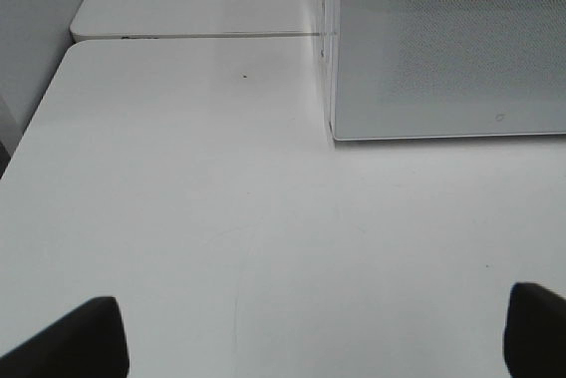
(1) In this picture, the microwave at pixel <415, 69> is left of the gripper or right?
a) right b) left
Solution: a
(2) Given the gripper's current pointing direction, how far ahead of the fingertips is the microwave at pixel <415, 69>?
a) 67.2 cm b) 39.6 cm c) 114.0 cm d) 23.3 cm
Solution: b
